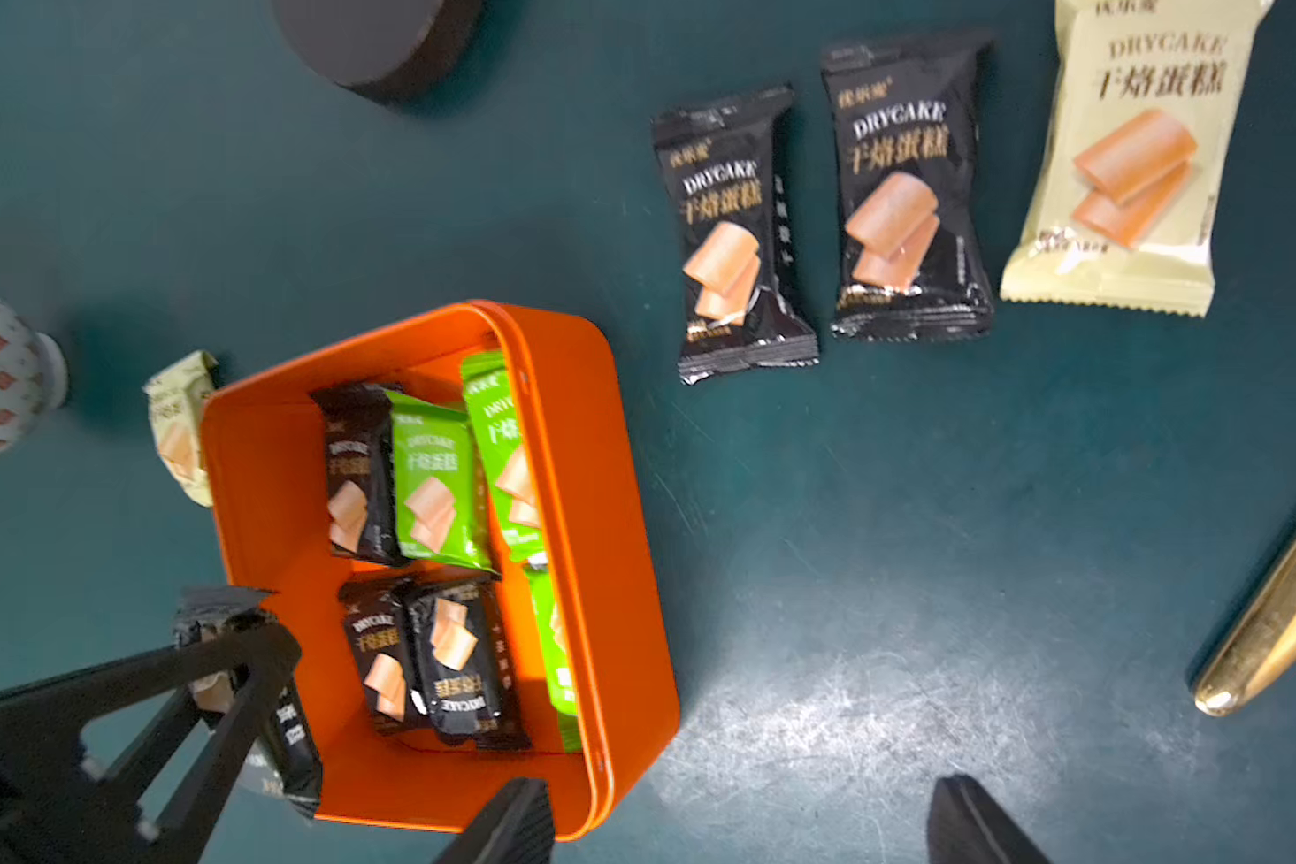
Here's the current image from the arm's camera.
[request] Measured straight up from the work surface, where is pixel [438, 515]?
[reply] ~1.7cm
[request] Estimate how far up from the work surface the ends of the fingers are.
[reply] ~13.9cm
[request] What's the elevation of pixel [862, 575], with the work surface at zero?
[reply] ~0.0cm
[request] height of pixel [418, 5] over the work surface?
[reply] ~1.9cm
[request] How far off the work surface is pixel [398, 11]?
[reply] ~1.9cm
